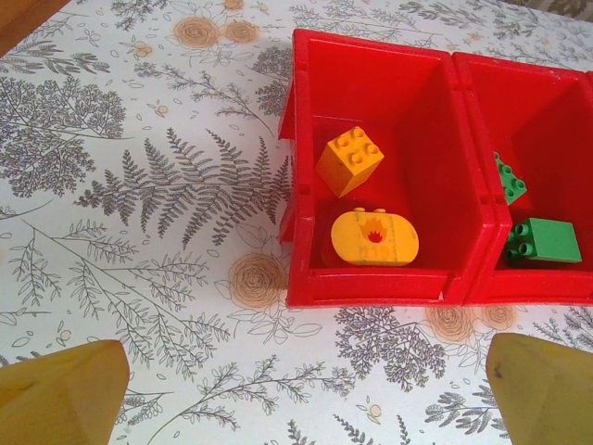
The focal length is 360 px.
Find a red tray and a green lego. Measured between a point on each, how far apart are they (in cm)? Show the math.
Red tray: pixel (439, 111), depth ≈ 26.2 cm
Green lego: pixel (544, 240), depth ≈ 27.2 cm
Difference across the image ≈ 12.6 cm
Depth difference = 27.2 - 26.2 = 1.0 cm
Total distance = sqrt(difference across the image^2 + depth difference^2) = sqrt(12.6^2 + 1.0^2) = 12.6 cm
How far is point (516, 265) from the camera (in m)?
0.288
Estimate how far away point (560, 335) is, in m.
0.283
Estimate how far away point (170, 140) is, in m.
0.284
